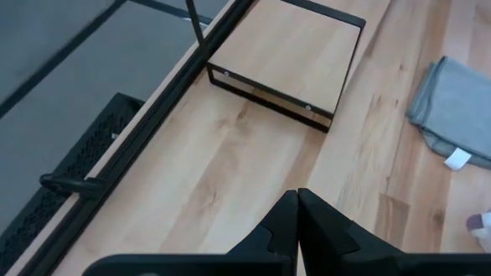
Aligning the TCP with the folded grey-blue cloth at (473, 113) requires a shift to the right.
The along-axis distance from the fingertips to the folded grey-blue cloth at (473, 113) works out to 11.6 in.
